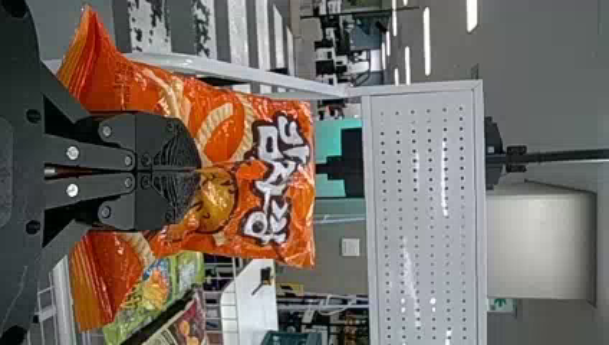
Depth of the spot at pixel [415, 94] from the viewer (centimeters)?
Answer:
Approx. 50.3 centimeters
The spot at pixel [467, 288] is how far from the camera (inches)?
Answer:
Approx. 20.4 inches
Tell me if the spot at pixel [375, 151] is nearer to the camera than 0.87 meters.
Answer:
Yes
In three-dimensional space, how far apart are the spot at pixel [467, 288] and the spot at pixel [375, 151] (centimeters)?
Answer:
Approx. 27.6 centimeters
